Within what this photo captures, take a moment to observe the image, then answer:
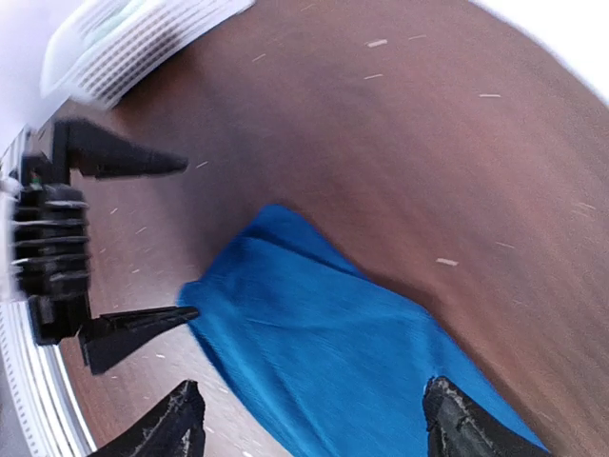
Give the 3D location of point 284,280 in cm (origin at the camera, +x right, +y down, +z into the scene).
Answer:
(-1.9, 4.2, 25.2)

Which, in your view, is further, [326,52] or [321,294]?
[326,52]

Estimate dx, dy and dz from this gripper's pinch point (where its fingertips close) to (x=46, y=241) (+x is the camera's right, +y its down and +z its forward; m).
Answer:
(-0.129, -0.047, 0.028)

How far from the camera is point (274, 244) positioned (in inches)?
10.50

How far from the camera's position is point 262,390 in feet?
0.753

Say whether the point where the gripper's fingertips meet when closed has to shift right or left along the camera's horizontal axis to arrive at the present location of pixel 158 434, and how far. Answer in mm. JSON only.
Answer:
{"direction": "left", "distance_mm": 38}

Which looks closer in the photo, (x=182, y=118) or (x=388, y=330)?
(x=388, y=330)

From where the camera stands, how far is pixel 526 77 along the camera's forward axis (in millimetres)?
271

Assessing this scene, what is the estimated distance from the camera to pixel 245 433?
0.229 metres

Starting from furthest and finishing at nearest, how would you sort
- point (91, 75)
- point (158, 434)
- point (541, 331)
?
1. point (91, 75)
2. point (541, 331)
3. point (158, 434)

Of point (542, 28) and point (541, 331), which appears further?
point (542, 28)

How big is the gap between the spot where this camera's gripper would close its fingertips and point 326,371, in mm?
141

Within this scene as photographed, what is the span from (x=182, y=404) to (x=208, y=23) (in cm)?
46.0

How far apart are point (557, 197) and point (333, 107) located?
23.2 cm

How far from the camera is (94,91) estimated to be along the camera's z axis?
1.121ft

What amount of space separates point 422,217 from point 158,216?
0.844ft

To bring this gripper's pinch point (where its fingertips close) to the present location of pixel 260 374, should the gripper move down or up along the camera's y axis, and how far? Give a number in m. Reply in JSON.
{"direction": "down", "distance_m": 0.061}

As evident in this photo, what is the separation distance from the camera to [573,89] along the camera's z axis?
10.04 inches

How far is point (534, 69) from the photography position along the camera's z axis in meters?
0.272

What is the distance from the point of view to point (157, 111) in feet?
1.197

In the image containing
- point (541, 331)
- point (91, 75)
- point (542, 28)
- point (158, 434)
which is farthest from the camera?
point (91, 75)

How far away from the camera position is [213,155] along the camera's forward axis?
0.319 meters

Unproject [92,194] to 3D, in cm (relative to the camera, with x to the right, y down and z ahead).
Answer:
(-27.8, -4.1, 35.0)

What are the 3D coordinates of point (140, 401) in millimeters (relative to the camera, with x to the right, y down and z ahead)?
(-166, 172, 256)

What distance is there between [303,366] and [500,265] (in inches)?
6.89

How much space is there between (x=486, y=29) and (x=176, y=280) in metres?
0.448

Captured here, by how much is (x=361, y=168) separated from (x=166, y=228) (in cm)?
19.8
